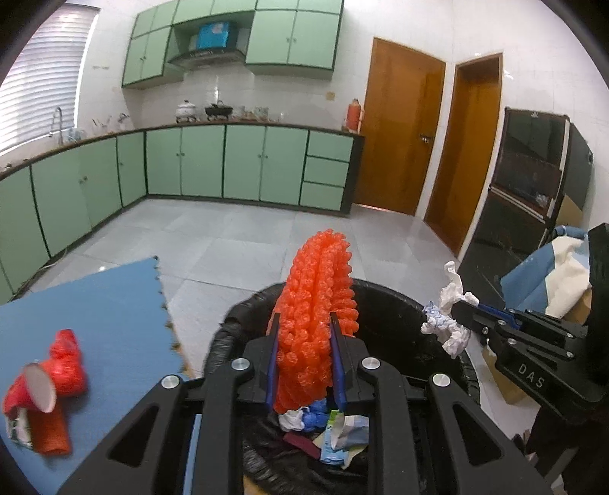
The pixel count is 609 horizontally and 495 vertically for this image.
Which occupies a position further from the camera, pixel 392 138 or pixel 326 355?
pixel 392 138

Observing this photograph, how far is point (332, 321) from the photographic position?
0.102m

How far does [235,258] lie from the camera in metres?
1.318

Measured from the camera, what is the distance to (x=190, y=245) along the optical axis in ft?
4.489

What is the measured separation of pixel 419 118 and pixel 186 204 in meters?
2.534

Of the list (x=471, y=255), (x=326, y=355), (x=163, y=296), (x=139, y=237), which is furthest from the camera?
(x=139, y=237)

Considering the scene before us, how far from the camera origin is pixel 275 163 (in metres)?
1.848

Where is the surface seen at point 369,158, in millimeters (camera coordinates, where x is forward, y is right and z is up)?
(2239, 685, 1059)

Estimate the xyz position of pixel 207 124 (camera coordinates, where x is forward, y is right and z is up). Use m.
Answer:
(1.671, -0.843, 1.172)

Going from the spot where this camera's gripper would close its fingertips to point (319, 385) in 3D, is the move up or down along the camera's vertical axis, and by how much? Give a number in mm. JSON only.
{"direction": "down", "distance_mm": 22}

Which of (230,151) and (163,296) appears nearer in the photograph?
(163,296)

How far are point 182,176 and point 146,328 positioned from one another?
211.8 centimetres

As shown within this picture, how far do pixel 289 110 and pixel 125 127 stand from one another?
1.873 metres

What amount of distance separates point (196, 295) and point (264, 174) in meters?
1.275

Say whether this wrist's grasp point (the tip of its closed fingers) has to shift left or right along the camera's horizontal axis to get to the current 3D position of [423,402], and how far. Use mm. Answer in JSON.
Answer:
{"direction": "right", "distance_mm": 39}

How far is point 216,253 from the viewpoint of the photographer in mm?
1340

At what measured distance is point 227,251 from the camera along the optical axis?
4.517 feet

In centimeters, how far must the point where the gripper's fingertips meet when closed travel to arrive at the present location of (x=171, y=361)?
19.3

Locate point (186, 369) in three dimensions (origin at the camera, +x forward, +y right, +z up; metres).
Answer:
(0.215, -0.130, -0.123)

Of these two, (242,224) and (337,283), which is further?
(242,224)

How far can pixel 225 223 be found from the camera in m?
1.692

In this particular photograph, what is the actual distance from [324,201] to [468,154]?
5.190 ft

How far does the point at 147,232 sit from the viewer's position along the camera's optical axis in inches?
56.89

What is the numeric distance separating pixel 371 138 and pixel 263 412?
254.3 cm

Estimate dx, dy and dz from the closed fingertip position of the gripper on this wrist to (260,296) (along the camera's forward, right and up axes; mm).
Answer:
(179, -58, -15)

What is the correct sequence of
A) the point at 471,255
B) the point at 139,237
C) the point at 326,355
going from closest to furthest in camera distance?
the point at 326,355 → the point at 471,255 → the point at 139,237

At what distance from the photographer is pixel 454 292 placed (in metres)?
0.206
